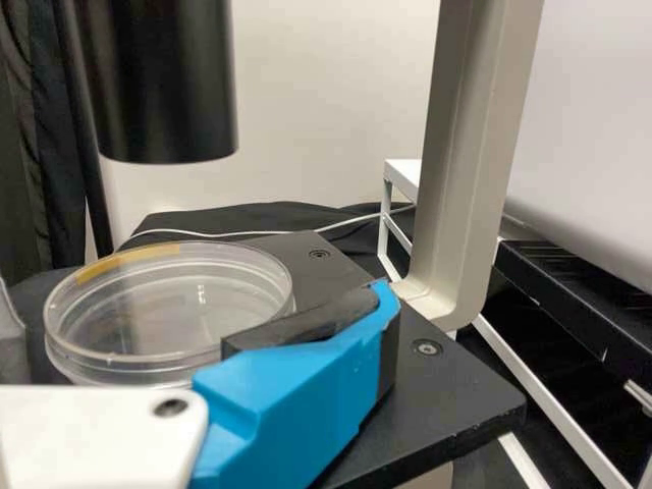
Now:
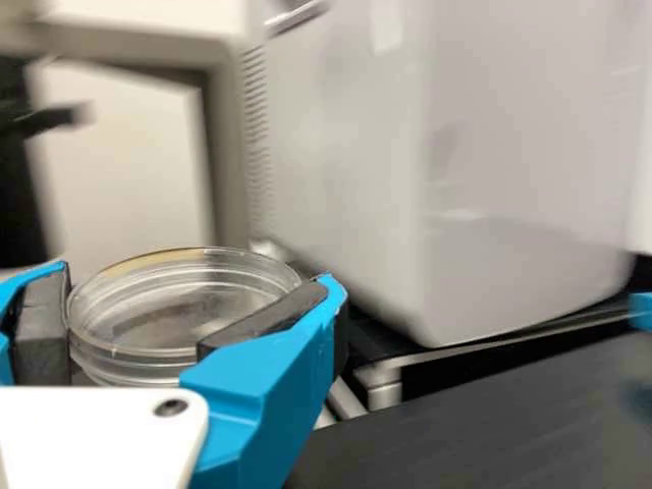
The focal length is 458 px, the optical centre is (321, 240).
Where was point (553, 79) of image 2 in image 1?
out of view
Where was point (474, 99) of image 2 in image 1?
out of view
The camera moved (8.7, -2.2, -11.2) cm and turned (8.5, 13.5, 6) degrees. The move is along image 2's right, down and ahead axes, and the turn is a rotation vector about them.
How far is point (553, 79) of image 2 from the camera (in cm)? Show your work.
In image 1: out of view, so can't triangulate
Depth by eye ≈ 32.6 cm
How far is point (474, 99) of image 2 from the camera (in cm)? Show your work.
In image 1: out of view, so can't triangulate
Depth by eye ≈ 30.0 cm
